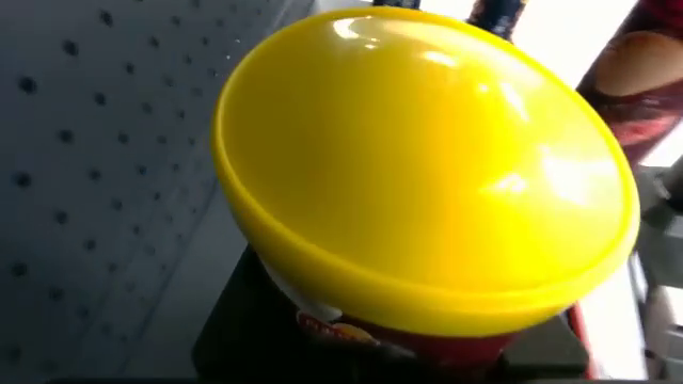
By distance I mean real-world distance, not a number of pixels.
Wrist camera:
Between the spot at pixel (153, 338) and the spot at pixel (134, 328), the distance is 0.7 inches.
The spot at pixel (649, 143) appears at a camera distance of 8.8 inches.
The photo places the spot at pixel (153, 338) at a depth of 8.5 inches.
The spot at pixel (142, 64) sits 7.3 inches from the camera.
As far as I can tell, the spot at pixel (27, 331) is 5.6 inches from the camera.
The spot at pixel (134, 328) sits 8.1 inches from the camera.
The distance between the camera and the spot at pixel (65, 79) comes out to 5.6 inches.
